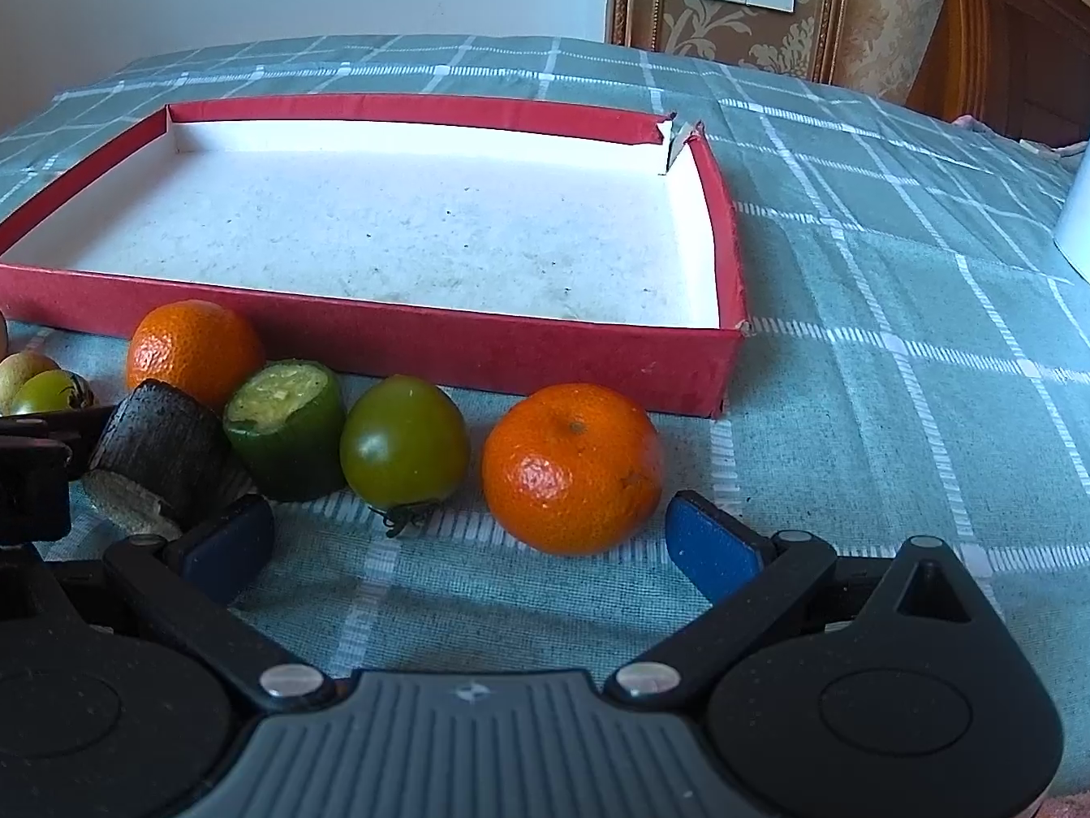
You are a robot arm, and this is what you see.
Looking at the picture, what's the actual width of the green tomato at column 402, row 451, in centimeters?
3.1 cm

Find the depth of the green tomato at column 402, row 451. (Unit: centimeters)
14.0 cm

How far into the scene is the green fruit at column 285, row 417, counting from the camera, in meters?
0.142 m

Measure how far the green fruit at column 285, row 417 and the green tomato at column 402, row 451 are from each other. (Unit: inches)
1.2 in

